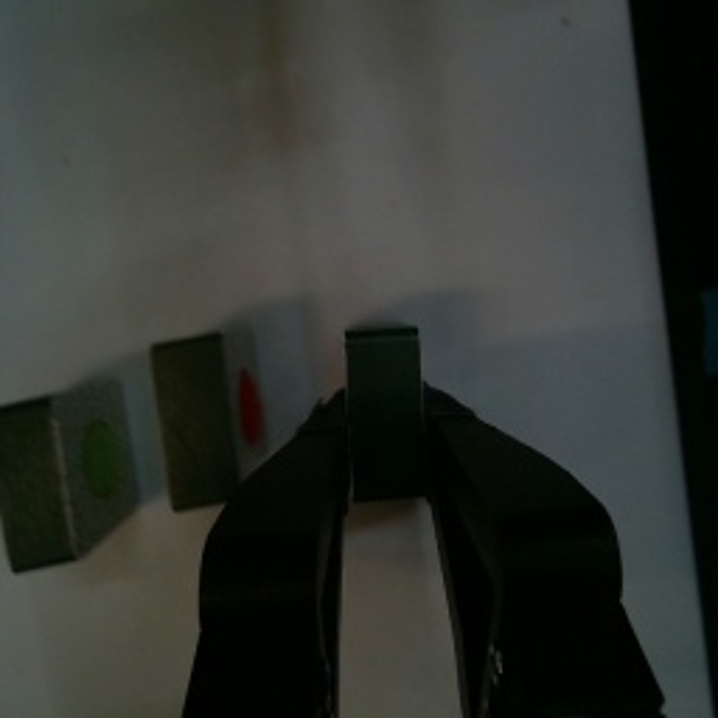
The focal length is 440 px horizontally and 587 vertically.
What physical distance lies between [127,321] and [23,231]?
4.3 cm

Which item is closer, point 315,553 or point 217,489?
point 315,553

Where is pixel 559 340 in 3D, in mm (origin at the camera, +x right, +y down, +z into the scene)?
(72, -5, 160)

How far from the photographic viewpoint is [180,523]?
160mm

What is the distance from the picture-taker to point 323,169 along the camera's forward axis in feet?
0.51

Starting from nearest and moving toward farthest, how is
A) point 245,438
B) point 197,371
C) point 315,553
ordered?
1. point 315,553
2. point 197,371
3. point 245,438

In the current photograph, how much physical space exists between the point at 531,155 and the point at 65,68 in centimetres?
16.5

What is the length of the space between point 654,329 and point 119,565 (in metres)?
0.21

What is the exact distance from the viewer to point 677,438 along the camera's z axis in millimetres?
163

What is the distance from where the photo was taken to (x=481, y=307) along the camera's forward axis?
0.16 meters

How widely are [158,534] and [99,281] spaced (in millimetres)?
71

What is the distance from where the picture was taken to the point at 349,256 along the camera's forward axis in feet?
0.51

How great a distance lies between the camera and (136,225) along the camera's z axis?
154 millimetres

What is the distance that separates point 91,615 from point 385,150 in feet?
0.55

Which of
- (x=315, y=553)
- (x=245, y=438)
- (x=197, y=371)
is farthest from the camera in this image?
(x=245, y=438)

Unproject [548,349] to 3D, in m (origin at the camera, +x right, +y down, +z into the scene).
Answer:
(0.068, -0.003, 0.160)

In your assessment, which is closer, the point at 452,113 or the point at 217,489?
the point at 217,489

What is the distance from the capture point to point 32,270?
0.15m

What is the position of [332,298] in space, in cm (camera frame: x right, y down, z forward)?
(-1.1, -1.6, 15.7)

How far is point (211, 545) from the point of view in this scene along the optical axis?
73 millimetres

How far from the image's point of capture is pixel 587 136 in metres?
0.16
